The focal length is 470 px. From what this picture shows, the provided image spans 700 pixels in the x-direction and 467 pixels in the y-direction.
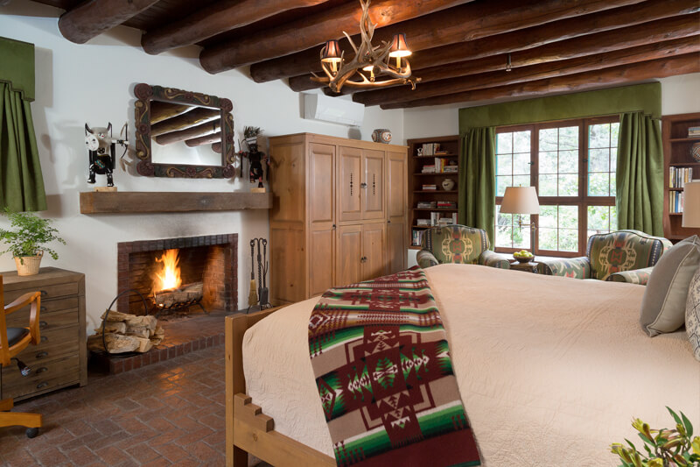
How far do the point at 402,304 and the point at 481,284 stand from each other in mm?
798

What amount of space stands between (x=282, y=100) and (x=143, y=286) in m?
2.45

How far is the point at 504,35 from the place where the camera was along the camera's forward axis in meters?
3.97

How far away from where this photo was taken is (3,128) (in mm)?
3271

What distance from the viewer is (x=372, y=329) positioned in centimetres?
176

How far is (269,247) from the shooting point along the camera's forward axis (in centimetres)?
520

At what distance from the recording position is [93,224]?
3.80 m

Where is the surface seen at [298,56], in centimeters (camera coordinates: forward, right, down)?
(448, -48, -167)

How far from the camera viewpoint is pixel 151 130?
162 inches

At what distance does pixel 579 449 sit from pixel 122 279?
12.2 feet

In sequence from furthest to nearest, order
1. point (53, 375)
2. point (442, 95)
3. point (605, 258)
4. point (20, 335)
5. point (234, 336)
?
point (442, 95), point (605, 258), point (53, 375), point (20, 335), point (234, 336)

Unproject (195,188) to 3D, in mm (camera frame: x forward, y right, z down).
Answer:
(4508, -1471, -425)

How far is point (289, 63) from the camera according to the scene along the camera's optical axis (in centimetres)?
457

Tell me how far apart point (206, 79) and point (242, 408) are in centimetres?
345

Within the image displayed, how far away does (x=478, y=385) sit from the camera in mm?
1532

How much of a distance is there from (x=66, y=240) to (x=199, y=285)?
1.49m

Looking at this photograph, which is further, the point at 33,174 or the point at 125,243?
the point at 125,243

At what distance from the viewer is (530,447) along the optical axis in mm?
1390

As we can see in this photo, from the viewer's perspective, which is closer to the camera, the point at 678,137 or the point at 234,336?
the point at 234,336

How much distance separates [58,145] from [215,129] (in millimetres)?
1405

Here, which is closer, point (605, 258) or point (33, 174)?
point (33, 174)

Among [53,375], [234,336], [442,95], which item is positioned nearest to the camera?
[234,336]

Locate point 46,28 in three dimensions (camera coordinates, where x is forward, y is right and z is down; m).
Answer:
(3.52, -2.25, -1.52)
